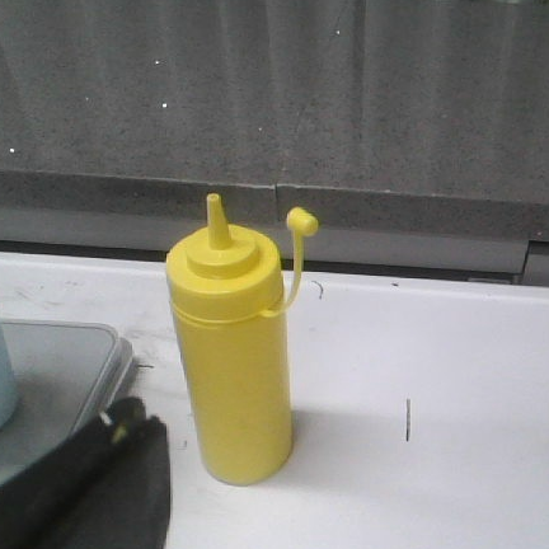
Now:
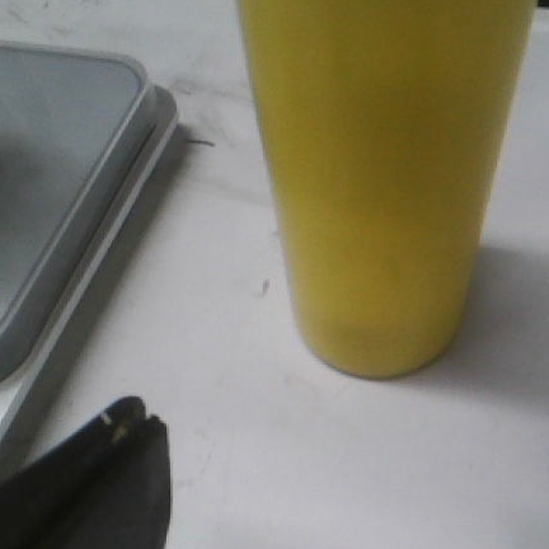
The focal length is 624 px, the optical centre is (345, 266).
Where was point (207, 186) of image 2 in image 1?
[150, 391]
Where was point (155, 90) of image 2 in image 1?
[121, 341]
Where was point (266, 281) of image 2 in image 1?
[185, 440]
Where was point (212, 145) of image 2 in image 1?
[152, 367]
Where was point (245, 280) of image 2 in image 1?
[174, 442]
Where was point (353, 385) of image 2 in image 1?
[234, 490]
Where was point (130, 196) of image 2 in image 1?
[108, 401]
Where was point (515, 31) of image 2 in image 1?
[271, 330]
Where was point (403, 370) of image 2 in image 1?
[259, 479]
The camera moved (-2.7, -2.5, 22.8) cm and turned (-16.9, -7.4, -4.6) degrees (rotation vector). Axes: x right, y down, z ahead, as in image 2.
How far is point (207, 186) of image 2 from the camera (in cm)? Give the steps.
In image 1: (150, 391)
Lens distortion: small
With the camera's turn undone = (150, 391) rotated by (16.9, 7.4, 4.6) degrees = (236, 192)
Disparity in x = 236 - 207 = 29 px
Pixels from centre = 236 - 345 = -109 px
Depth = (focal length * move right - pixels from centre * move ahead) / disparity = (624 * (-2.7) - (-109) * 22.8) / 29 = (-1684.8 - (-2485.2)) / 29 = 800.4 / 29 = 27.6 cm
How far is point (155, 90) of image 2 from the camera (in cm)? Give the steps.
In image 1: (121, 341)
Lens distortion: small
With the camera's turn undone = (121, 341) rotated by (16.9, 7.4, 4.6) degrees = (209, 141)
Disparity in x = 209 - 155 = 54 px
Pixels from centre = 209 - 345 = -136 px
Depth = (focal length * move right - pixels from centre * move ahead) / disparity = (624 * (-2.7) - (-136) * 22.8) / 54 = (-1684.8 - (-3100.8)) / 54 = 1416 / 54 = 26.2 cm
